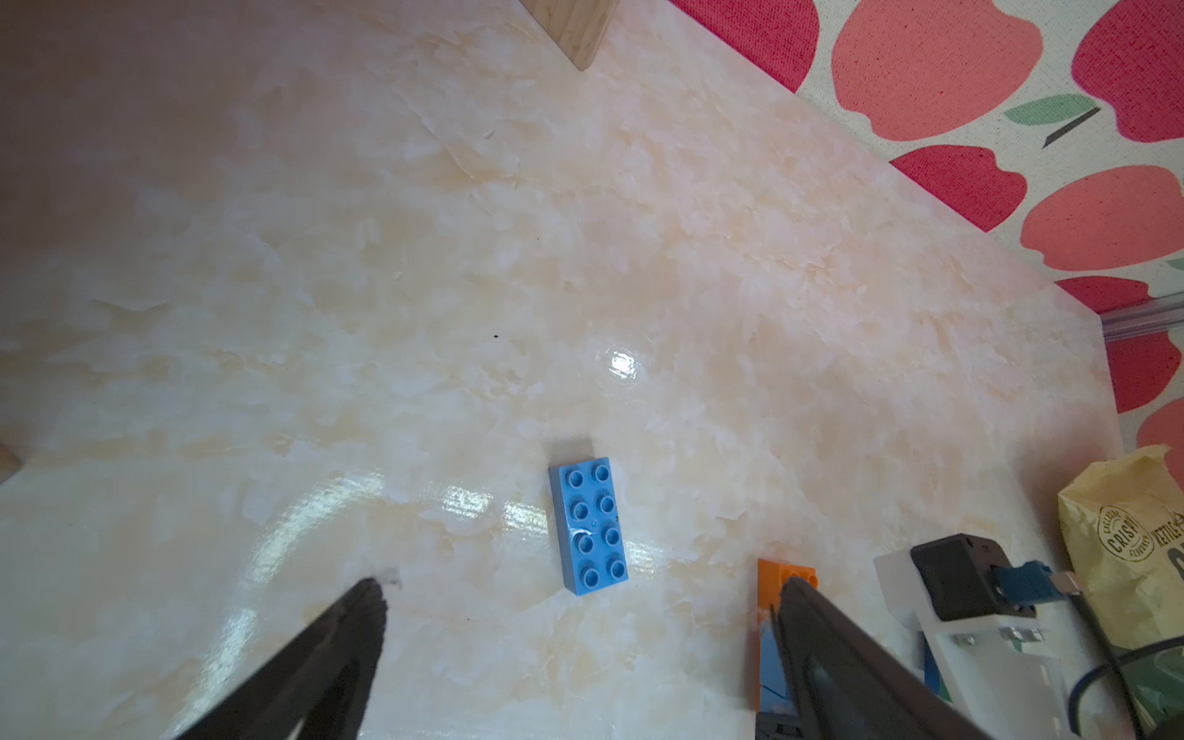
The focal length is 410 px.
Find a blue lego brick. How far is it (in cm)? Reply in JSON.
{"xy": [581, 491], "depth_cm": 23.0}
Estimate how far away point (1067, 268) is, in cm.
56.9
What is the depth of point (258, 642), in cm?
18.1
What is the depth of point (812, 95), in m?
0.459
